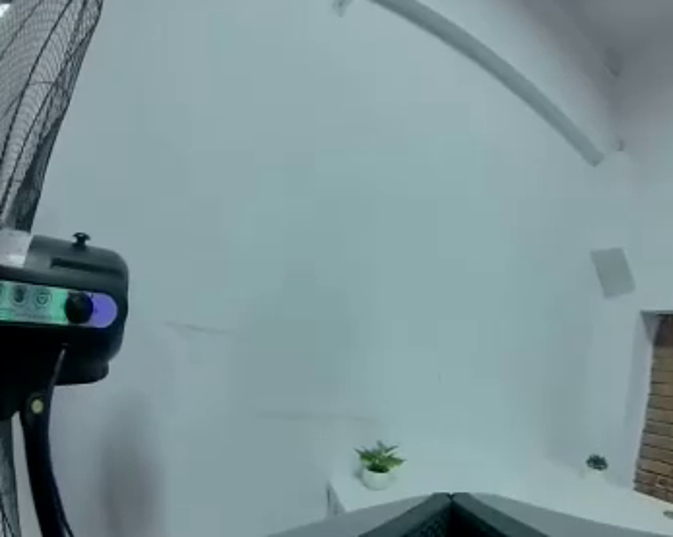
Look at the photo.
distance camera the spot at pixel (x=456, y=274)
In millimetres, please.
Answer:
722 mm.
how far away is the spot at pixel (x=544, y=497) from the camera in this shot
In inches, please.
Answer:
16.4 in.
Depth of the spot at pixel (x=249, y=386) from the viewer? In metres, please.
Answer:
0.559 m.
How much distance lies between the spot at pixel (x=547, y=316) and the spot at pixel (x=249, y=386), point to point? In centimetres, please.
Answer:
89.2 cm.
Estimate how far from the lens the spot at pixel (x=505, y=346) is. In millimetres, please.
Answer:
717 mm.
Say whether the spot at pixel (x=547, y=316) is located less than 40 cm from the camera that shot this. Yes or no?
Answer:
No.
